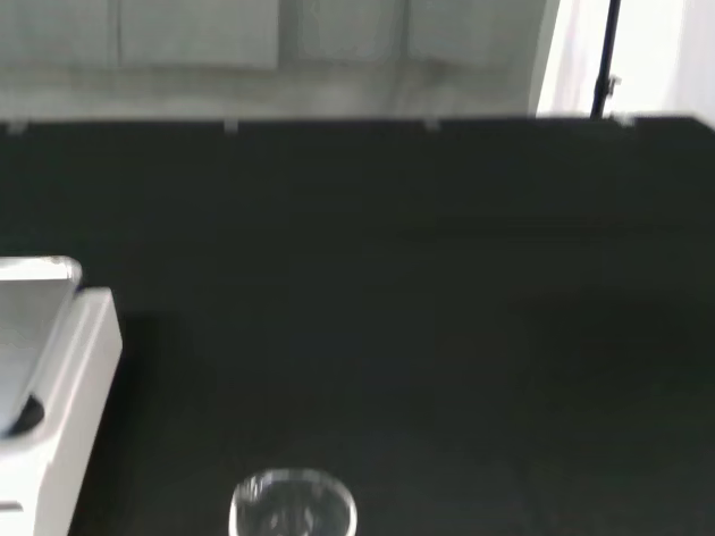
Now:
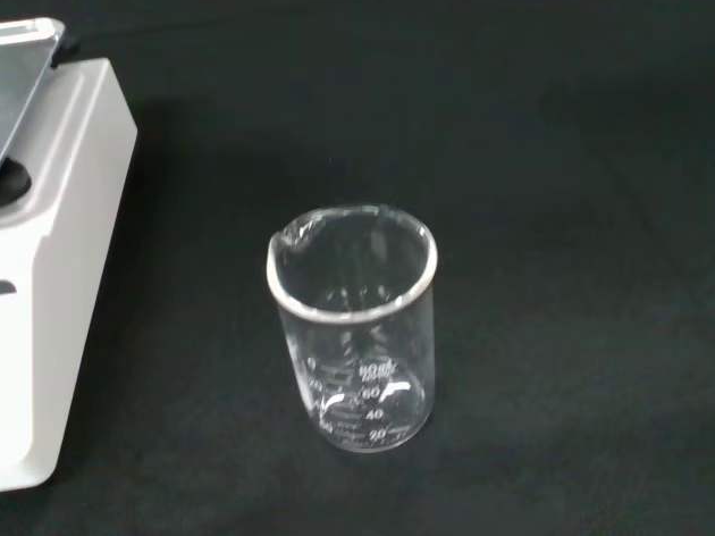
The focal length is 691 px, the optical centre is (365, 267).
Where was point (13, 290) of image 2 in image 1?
[20, 508]
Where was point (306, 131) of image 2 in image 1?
[264, 362]
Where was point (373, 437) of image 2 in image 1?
out of view
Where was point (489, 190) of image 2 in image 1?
[405, 437]
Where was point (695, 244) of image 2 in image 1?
[555, 508]
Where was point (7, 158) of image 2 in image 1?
[29, 397]
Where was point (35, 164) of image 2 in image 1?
[46, 391]
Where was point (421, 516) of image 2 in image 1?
out of view
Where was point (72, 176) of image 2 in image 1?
[72, 403]
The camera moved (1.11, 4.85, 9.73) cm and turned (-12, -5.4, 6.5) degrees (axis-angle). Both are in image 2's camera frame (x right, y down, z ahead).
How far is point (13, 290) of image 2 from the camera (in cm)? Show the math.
Same point in image 1: (20, 508)
Lens distortion: small
Corrected for the turn = (20, 508) rotated by (12, 5.4, -6.5) degrees = (132, 379)
Disparity in x = 132 - 13 = 119 px
Pixels from centre = 132 - 365 = -233 px
Depth = (focal length * move right - pixels from centre * move ahead) / disparity = (691 * 1.11 - (-233) * 9.73) / 119 = (767.01 - (-2267.09)) / 119 = 3034.1 / 119 = 25.5 cm
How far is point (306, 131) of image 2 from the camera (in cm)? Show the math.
Same point in image 1: (264, 362)
Lens distortion: small
Corrected for the turn = (264, 362) rotated by (12, 5.4, -6.5) degrees = (333, 224)
Disparity in y = 224 - 131 = 93 px
Pixels from centre = 224 - 267 = -43 px
Depth = (focal length * move down - pixels from centre * move ahead) / disparity = (691 * 4.85 - (-43) * 9.73) / 93 = (3351.35 - (-418.39)) / 93 = 3769.74 / 93 = 40.5 cm
